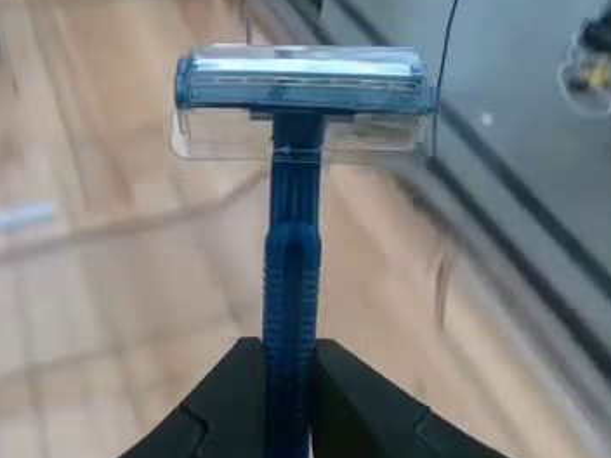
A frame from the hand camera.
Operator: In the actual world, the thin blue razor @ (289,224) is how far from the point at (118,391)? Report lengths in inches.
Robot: Roughly 6.6 in.
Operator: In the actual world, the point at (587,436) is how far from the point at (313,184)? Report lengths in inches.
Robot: Roughly 8.7 in.
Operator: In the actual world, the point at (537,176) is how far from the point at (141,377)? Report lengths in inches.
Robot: Roughly 68.4 in.
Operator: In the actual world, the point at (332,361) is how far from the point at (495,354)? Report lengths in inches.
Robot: Roughly 8.3 in.
